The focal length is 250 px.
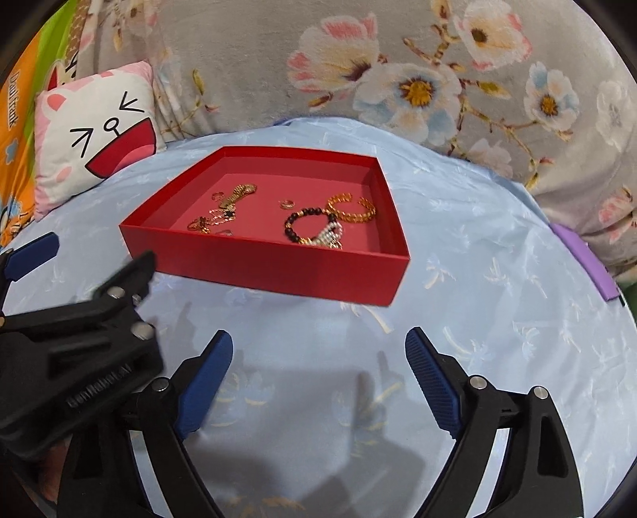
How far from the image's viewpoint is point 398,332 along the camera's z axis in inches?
6.68

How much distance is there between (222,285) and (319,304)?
0.261 feet

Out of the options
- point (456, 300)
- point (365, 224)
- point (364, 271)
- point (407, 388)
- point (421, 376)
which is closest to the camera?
point (421, 376)

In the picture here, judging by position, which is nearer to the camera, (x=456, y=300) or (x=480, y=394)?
(x=480, y=394)

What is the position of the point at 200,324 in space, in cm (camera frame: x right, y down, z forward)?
(-8.6, 4.0, 15.8)

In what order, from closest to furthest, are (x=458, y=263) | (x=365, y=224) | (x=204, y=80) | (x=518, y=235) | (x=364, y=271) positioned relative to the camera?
(x=364, y=271) → (x=458, y=263) → (x=365, y=224) → (x=518, y=235) → (x=204, y=80)

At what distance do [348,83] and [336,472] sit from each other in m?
0.549

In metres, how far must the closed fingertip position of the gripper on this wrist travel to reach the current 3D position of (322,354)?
0.030

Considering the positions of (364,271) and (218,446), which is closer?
(218,446)

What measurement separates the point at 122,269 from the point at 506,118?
616 millimetres

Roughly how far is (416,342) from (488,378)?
10.3 cm

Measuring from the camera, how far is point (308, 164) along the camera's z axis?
34.8cm

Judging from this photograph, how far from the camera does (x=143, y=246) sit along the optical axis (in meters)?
0.172

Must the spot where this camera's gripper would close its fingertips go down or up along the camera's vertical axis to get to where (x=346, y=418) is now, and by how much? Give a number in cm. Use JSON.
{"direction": "down", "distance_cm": 4.9}

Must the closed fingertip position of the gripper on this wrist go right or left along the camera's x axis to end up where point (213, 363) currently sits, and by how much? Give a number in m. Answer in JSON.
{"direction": "left", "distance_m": 0.045}

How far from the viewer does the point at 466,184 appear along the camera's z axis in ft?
1.194

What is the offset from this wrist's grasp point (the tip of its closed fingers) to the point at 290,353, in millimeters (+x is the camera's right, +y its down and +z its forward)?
(-20, 18, 21)

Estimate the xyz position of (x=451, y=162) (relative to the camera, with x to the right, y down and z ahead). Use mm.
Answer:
(257, -206, 402)

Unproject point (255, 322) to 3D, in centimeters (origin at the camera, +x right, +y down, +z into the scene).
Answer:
(-4.6, 3.8, 16.6)

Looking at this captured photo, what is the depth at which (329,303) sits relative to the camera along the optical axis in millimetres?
186

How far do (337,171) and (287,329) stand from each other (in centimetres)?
26.9

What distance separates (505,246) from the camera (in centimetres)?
28.0

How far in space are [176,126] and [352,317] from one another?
65.9 cm

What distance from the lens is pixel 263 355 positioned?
147 mm

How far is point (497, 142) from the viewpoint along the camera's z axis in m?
0.379

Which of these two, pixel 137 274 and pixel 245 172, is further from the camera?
pixel 245 172
